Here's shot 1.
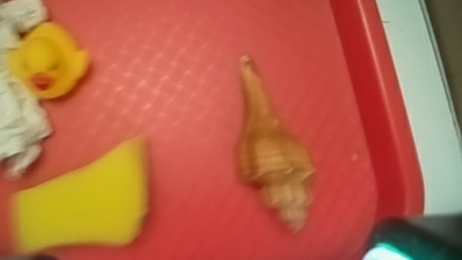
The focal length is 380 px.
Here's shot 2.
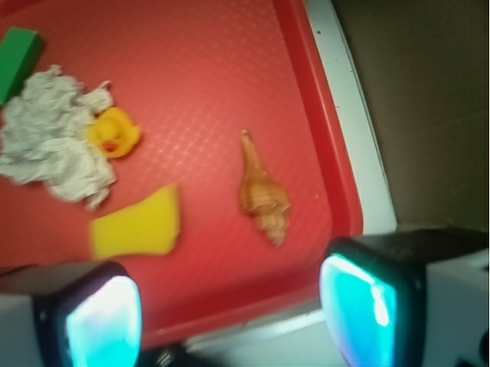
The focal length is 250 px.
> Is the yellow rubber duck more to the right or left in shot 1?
left
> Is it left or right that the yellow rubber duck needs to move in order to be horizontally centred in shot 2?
right
